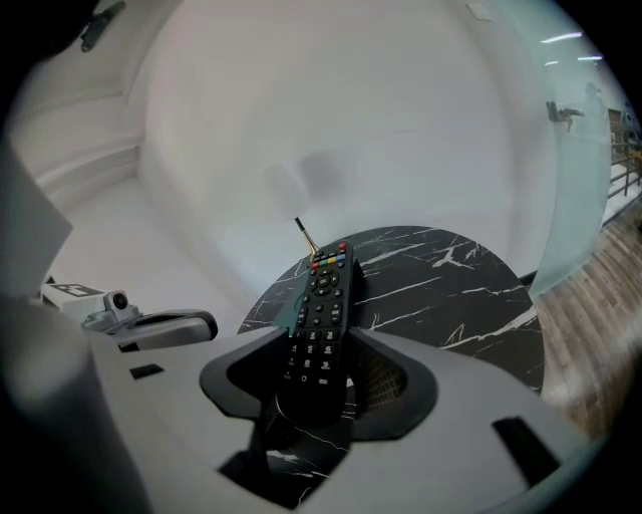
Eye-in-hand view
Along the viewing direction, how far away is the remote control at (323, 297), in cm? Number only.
12.0
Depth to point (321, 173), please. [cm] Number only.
52.8
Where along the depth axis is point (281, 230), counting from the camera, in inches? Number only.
28.5
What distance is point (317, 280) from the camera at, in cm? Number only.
13.2
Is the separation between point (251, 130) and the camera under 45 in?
Yes
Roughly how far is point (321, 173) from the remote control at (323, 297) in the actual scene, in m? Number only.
0.531
